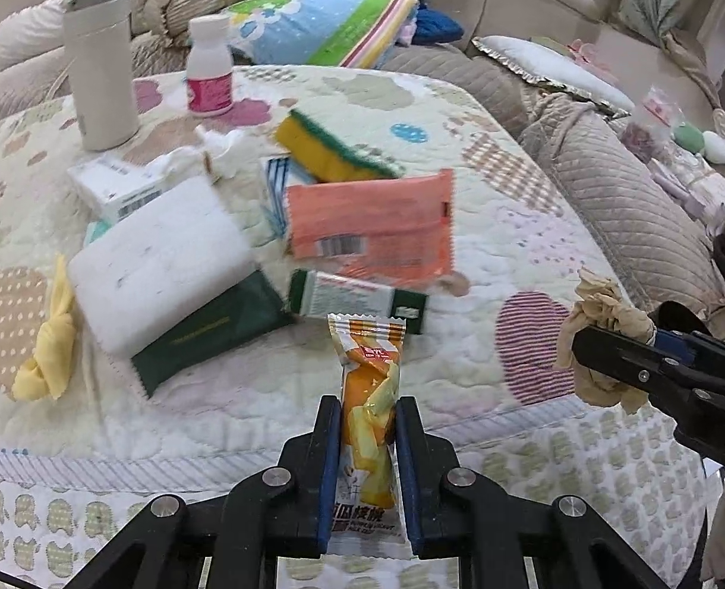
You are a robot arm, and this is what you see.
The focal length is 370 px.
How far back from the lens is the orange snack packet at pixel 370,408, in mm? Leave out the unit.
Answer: 110
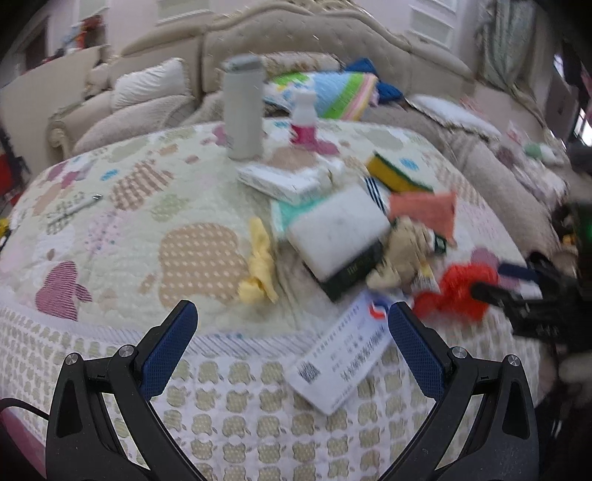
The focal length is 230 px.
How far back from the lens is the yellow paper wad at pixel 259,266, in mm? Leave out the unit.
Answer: 200
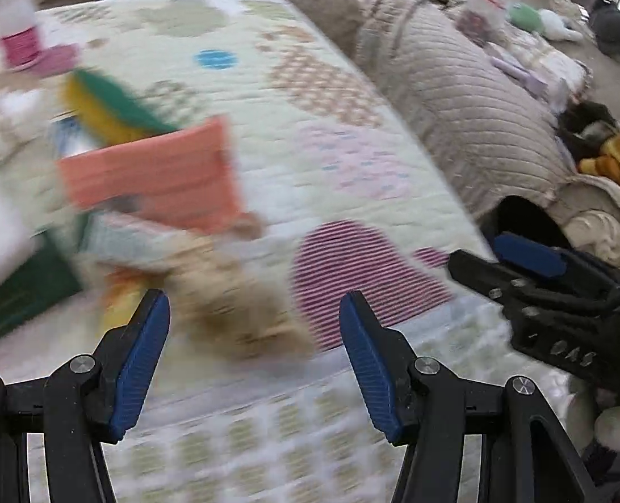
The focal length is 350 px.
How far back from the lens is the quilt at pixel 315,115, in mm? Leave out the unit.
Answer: 308
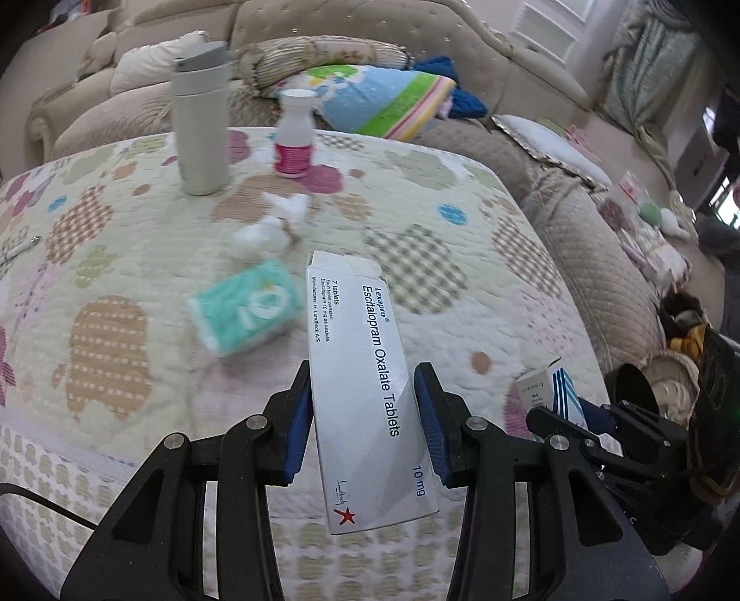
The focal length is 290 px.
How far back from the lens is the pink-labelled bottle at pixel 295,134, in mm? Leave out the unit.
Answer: 276
